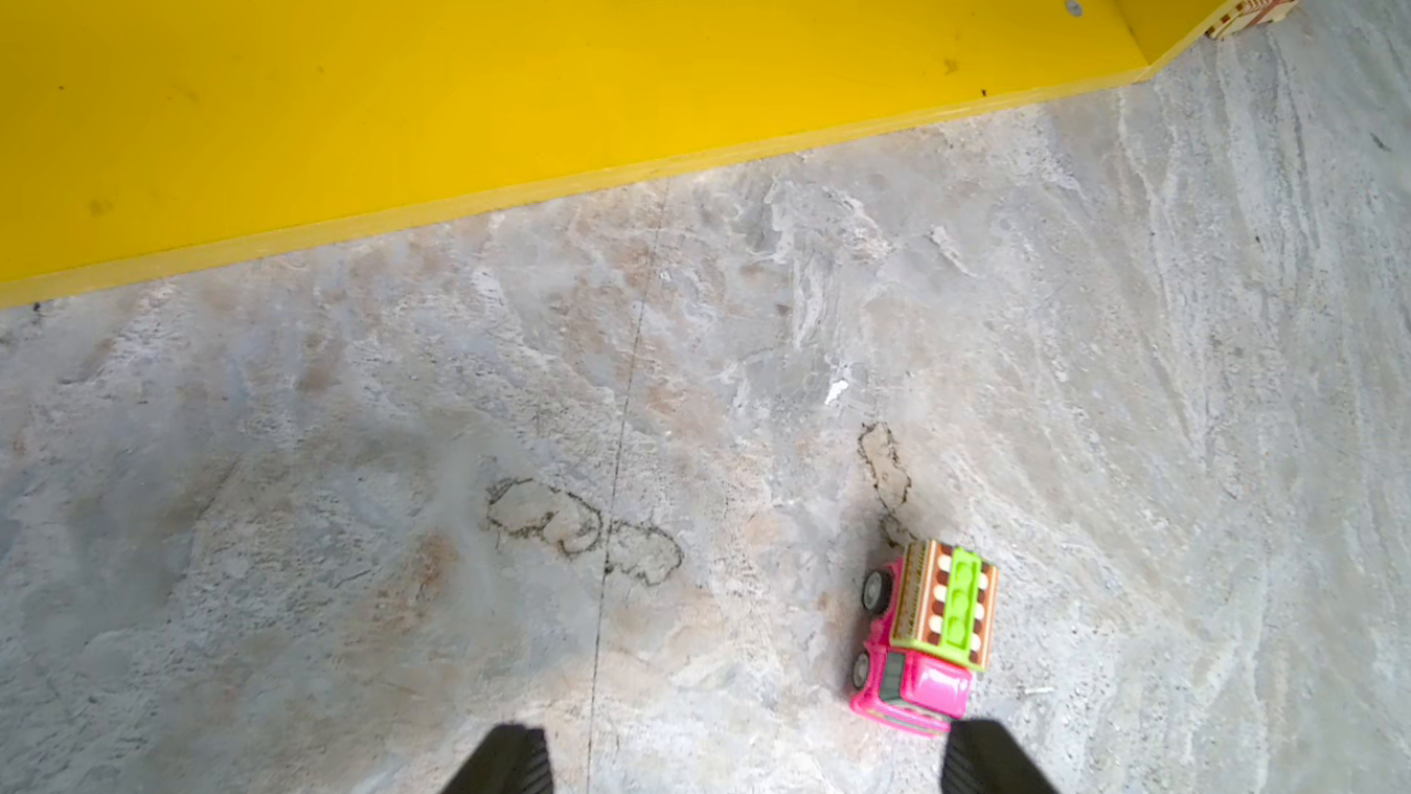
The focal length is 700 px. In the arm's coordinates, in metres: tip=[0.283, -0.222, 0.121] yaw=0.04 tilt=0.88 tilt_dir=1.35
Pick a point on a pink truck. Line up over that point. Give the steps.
Pink truck: pixel (927, 643)
Spot straight below the gripper: (626, 704)
Offset right in the image ≈ 0.078 m
Offset up in the image ≈ 0.014 m
Image right, in the arm's axes = (cos(yaw), sin(yaw)) = (cos(0.04), sin(0.04)) = (0.999, 0.040)
Image up, in the arm's axes = (-sin(yaw), cos(yaw)) = (-0.040, 0.999)
Move = offset right · image right + offset up · image up = 0.078 · (0.999, 0.040) + 0.014 · (-0.040, 0.999) = (0.077, 0.017) m
Target = tip + move = (0.283, -0.222) + (0.077, 0.017) = (0.360, -0.205) m
Distance to move = √(0.077² + 0.017²) = 0.079 m
Lined up already (within 0.02 m)? 0.079 ≥ 0.02, so no
